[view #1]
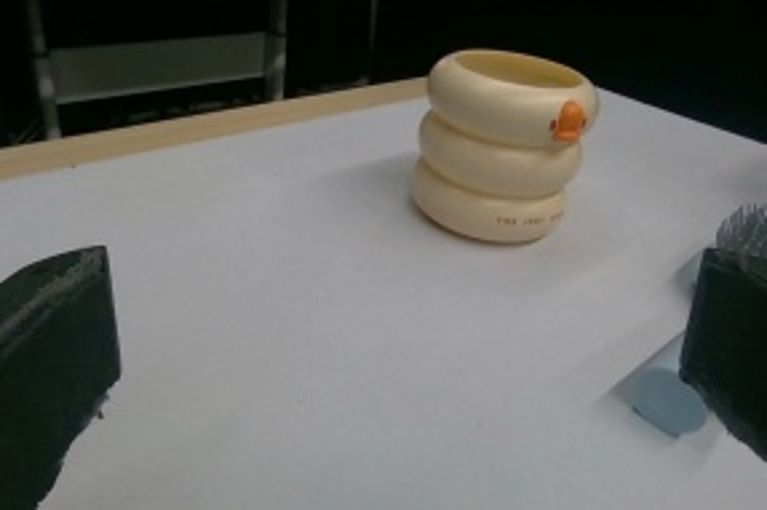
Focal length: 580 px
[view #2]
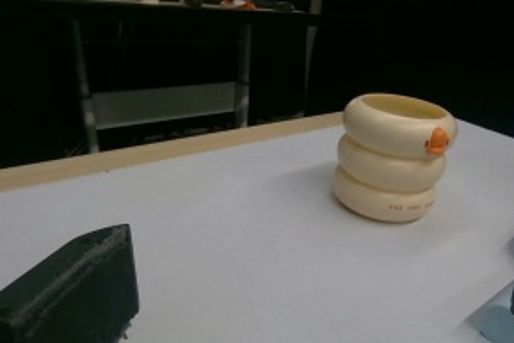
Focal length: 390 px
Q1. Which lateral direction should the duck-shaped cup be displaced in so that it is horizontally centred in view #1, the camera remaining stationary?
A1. Left.

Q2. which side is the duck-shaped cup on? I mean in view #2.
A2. Right.

